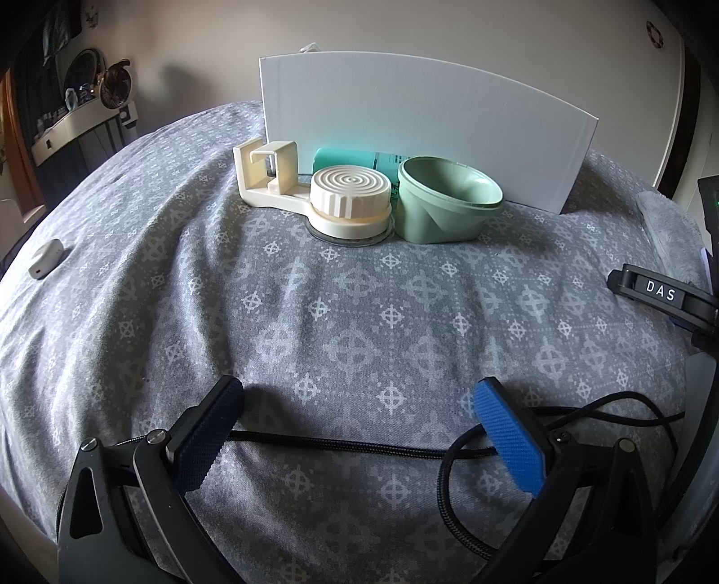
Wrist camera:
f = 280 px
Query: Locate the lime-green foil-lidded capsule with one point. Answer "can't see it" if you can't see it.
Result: can't see it
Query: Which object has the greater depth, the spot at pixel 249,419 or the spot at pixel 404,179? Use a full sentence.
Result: As for the spot at pixel 249,419 and the spot at pixel 404,179, the farther away is the spot at pixel 404,179.
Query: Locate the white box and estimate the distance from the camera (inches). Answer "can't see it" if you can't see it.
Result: 422,130, 7.2 inches
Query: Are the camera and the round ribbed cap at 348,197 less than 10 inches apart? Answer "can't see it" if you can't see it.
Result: Yes.
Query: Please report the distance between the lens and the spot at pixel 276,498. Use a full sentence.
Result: The spot at pixel 276,498 has a depth from the camera of 3.4 inches.
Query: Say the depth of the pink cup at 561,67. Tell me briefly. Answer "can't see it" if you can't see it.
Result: can't see it
